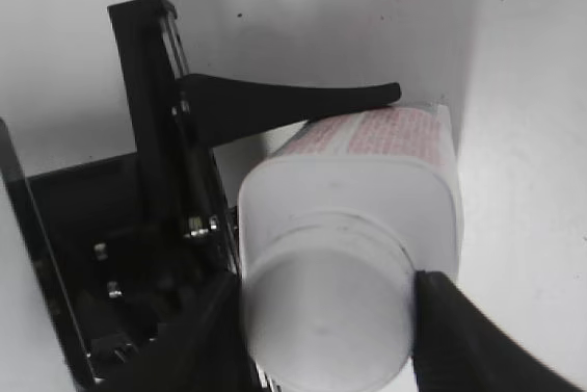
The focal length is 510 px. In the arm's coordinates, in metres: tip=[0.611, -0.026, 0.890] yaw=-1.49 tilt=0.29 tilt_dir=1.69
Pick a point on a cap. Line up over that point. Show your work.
Cap: pixel (328, 322)
Spot straight below the gripper: (329, 310)
Error right in the picture ~ 0.004 m
Error up in the picture ~ 0.008 m, ignoring height (the point only appears below the landing spot because of the viewpoint)
Picture right, in the arm's axes = (cos(yaw), sin(yaw)) = (cos(-1.49), sin(-1.49)) = (0.081, -0.997)
Picture up, in the arm's axes = (-sin(yaw), cos(yaw)) = (0.997, 0.081)
Move = error right * picture right + error up * picture up = 0.004 * (0.081, -0.997) + 0.008 * (0.997, 0.081) = (0.008, -0.003) m
New position = tip + move = (0.611, -0.026) + (0.008, -0.003) = (0.619, -0.029) m
Length of the move = sqrt(0.008**2 + (-0.003)**2) = 0.009 m
Lined up already (within 0.02 m)? 0.009 < 0.02, so yes
